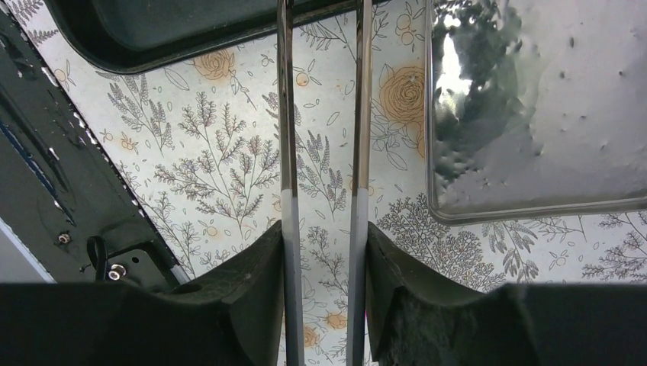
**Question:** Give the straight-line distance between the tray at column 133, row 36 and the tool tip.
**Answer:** around 196 mm

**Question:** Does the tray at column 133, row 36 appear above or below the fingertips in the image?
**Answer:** above

